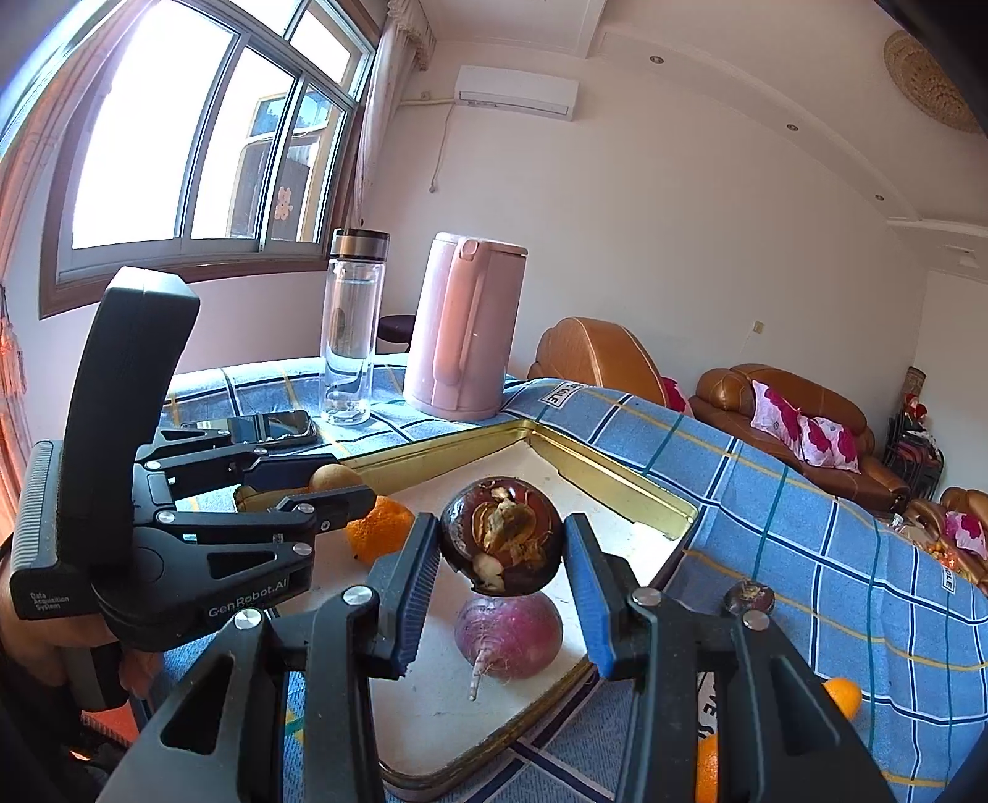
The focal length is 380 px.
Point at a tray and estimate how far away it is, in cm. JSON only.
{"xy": [437, 737], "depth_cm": 12.5}
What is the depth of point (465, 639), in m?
0.155
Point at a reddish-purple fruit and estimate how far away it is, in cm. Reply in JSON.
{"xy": [509, 637], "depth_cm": 14.6}
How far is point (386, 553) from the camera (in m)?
0.202
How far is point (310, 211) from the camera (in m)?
1.762
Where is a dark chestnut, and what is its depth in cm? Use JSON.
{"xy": [502, 528], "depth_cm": 10.7}
